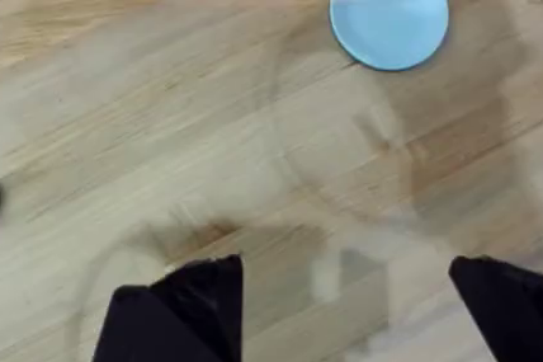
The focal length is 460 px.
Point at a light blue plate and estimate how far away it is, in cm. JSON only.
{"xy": [390, 29], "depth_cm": 44.2}
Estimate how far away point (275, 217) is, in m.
0.42
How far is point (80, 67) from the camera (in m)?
0.43
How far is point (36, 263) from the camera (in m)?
0.41
